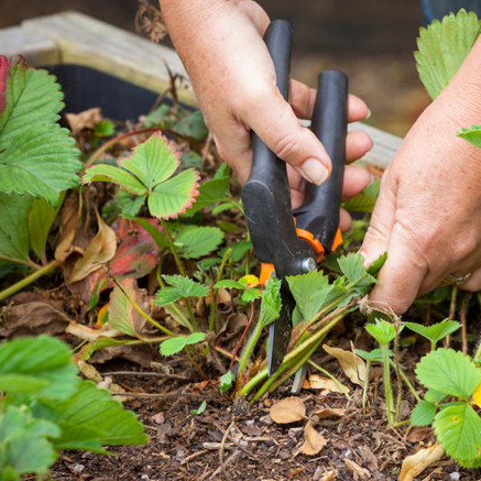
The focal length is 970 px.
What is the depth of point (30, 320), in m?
0.614
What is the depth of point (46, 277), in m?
0.676
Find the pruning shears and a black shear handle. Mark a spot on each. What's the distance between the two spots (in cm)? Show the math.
Pruning shears: at (271, 192), depth ≈ 55.9 cm
Black shear handle: at (273, 181), depth ≈ 57.3 cm
Difference in the image plane ≈ 0.7 cm
Depth difference = 57.3 − 55.9 = 1.4 cm
Total distance = √(difference in the image plane² + depth difference²) = √(0.7² + 1.4²) = 1.6 cm
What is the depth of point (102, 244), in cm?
65.1
